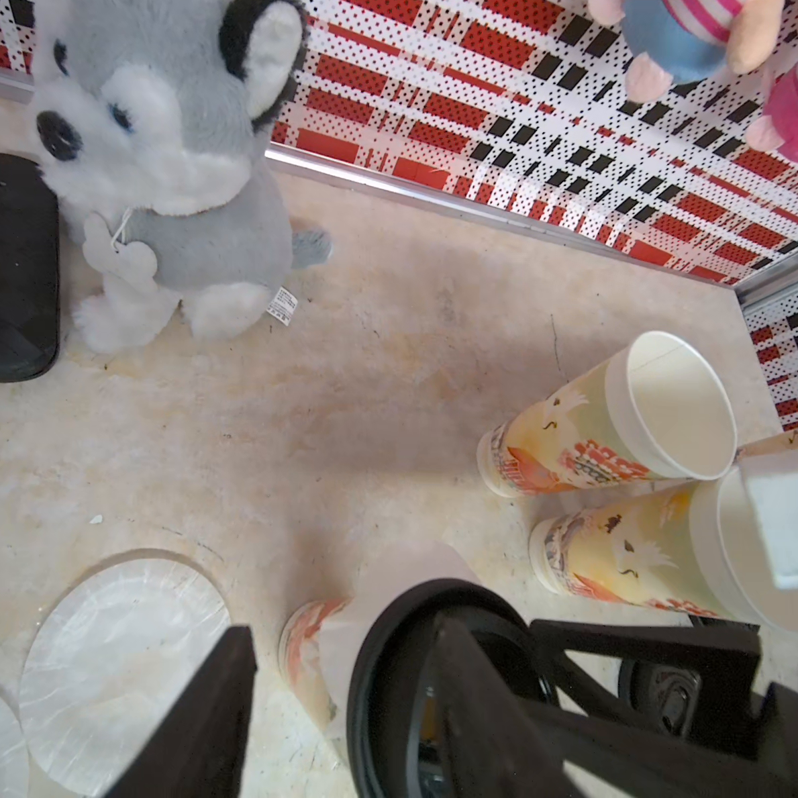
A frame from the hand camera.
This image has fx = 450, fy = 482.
Is the cup less or more of a hazard to an arm working on the right side of the view than to one on the left?

More

Stitching this image onto the left end of a panorama, would the cup sit nearer the stitch line than the far edge?

Yes

